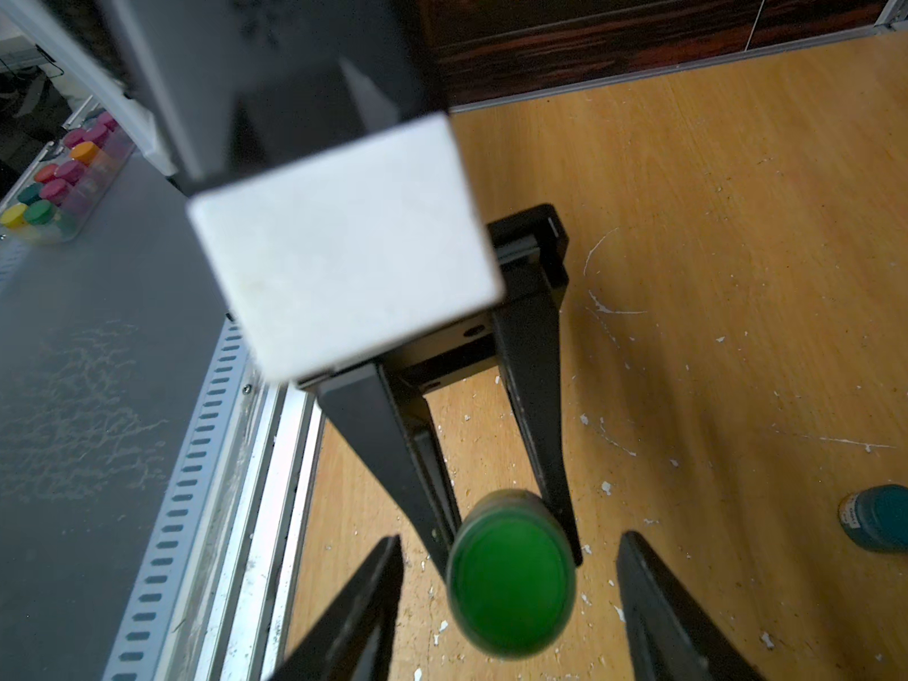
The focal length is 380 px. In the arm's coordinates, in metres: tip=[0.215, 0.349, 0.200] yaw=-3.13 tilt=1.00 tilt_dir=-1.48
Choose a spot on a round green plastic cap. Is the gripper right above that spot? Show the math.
Round green plastic cap: pixel (510, 580)
Spot straight below the gripper: (501, 555)
Error right in the picture: about 0.002 m
Error up in the picture: about -0.005 m
Picture right, in the arm's axes = (cos(yaw), sin(yaw)) = (cos(-3.13), sin(-3.13)) = (-1.000, -0.012)
Picture up, in the arm's axes = (-sin(yaw), cos(yaw)) = (0.012, -1.000)
Move = error right * picture right + error up * picture up = 0.002 * (-1.000, -0.012) + (-0.005) * (0.012, -1.000) = (-0.002, 0.005) m
New position = tip + move = (0.215, 0.349) + (-0.002, 0.005) = (0.213, 0.354) m
Distance to move = sqrt((-0.002)^2 + 0.005^2) = 0.005 m
Lined up (within 0.02 m)? 0.005 < 0.02, so yes
